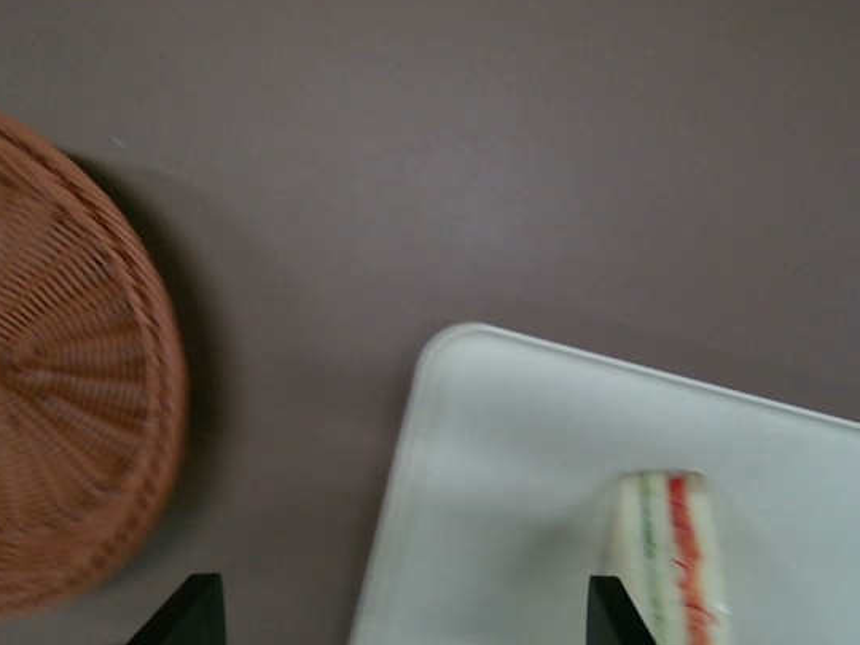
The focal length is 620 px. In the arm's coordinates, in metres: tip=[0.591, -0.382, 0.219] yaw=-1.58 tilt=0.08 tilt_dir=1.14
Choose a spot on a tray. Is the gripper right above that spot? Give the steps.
Tray: at (836, 512)
Going straight down, the gripper lands at: (461, 425)
Gap right in the image ≈ 0.223 m
Gap up in the image ≈ -0.052 m
Image right, in the arm's axes = (cos(yaw), sin(yaw)) = (cos(-1.58), sin(-1.58)) = (-0.009, -1.000)
Image up, in the arm's axes = (-sin(yaw), cos(yaw)) = (1.000, -0.009)
Move = gap right × image right + gap up × image up = 0.223 × (-0.009, -1.000) + (-0.052) × (1.000, -0.009) = (-0.054, -0.223) m
New position = tip + move = (0.591, -0.382) + (-0.054, -0.223) = (0.537, -0.605) m
Length of the move = √((-0.054)² + (-0.223)²) = 0.229 m
Lined up (within 0.02 m)? 0.229 ≥ 0.02, so no
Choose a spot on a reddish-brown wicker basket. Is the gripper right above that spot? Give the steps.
Reddish-brown wicker basket: at (64, 376)
Going straight down, the gripper lands at: (461, 425)
Gap right in the image ≈ -0.243 m
Gap up in the image ≈ 0.031 m
Image right, in the arm's axes = (cos(yaw), sin(yaw)) = (cos(-1.58), sin(-1.58)) = (-0.009, -1.000)
Image up, in the arm's axes = (-sin(yaw), cos(yaw)) = (1.000, -0.009)
Move = gap right × image right + gap up × image up = -0.243 × (-0.009, -1.000) + 0.031 × (1.000, -0.009) = (0.033, 0.243) m
New position = tip + move = (0.591, -0.382) + (0.033, 0.243) = (0.624, -0.139) m
Length of the move = √(0.033² + 0.243²) = 0.245 m
Lined up (within 0.02 m)? 0.245 ≥ 0.02, so no
